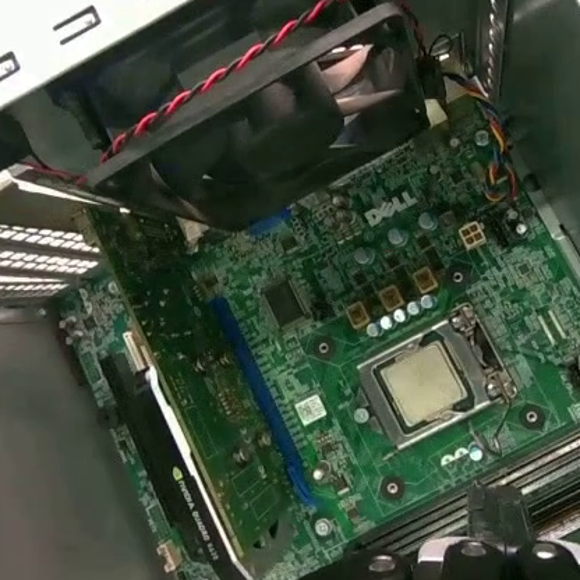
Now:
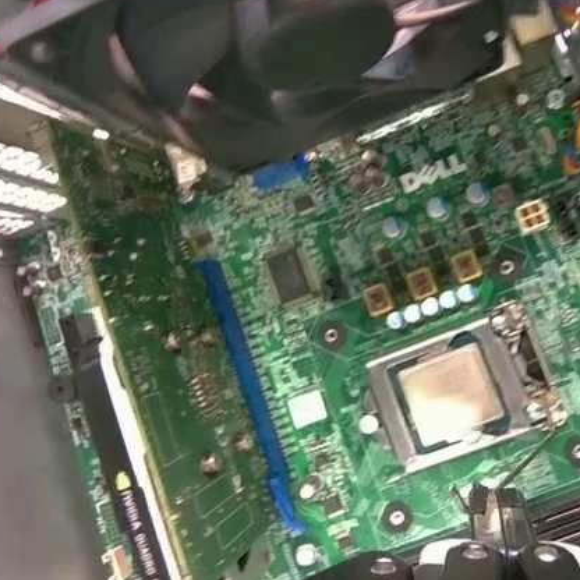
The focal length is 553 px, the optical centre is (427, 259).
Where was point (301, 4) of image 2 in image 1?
[276, 120]
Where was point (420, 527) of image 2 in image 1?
[412, 493]
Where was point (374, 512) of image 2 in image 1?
[373, 486]
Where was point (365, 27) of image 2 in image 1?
[322, 124]
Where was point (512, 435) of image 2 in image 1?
[477, 410]
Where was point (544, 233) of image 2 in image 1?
[484, 247]
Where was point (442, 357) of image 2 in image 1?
[415, 354]
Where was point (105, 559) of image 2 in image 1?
[159, 551]
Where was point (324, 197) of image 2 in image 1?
[305, 236]
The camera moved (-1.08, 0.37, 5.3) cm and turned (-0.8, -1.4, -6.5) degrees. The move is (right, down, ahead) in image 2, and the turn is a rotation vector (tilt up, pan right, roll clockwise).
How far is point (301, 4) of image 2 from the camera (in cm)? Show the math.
Match in image 1: (276, 120)
Lens distortion: small
With the camera's turn undone = (276, 120) rotated by (0.8, 1.4, 6.5) degrees = (307, 97)
Shift in y = 97 − 4 = 93 px
Pixels from centre = 97 − 259 = -162 px
Depth = (focal length × move down − pixels from centre × move ahead) / shift = (553 × 0.37 − (-162) × 5.3) / 93 = (204.61 − (-858.6)) / 93 = 1063.21 / 93 = 11.4 cm
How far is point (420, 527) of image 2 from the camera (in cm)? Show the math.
Match in image 1: (412, 493)
Lens distortion: small
With the camera's turn undone = (412, 493) rotated by (0.8, 1.4, 6.5) degrees = (400, 481)
Shift in y = 481 − 527 = -46 px
Pixels from centre = 481 − 259 = 222 px
Depth = (focal length × move down − pixels from centre × move ahead) / shift = (553 × 0.37 − 222 × 5.3) / (-46) = (204.61 − 1176.6) / (-46) = -971.99 / (-46) = 21.1 cm
